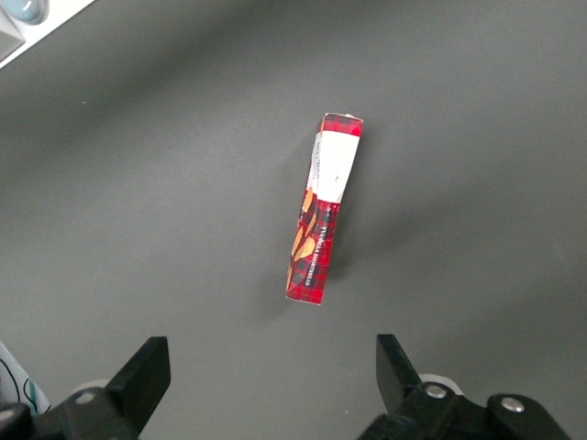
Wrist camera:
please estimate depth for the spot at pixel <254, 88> 467 mm
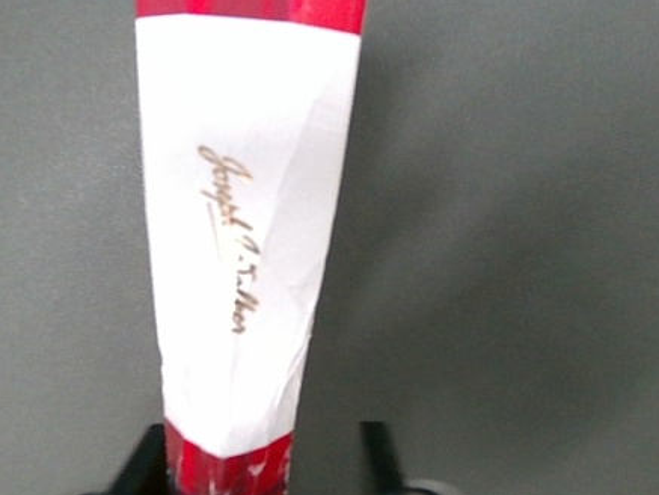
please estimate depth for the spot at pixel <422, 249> 209 mm
